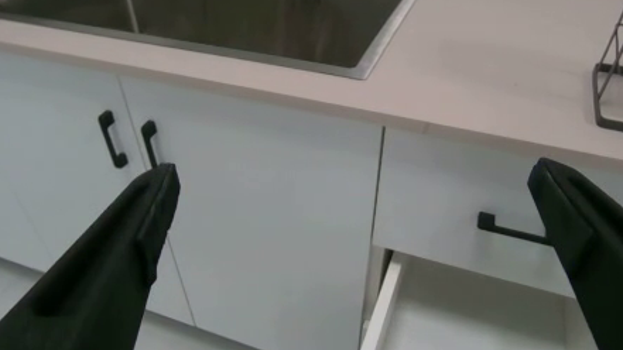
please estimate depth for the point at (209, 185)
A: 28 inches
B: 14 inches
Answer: A
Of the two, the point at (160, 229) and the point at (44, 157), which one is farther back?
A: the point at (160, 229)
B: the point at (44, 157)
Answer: B
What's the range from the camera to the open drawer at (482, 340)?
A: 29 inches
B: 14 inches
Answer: A
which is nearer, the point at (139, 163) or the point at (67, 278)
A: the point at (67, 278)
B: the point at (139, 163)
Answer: A
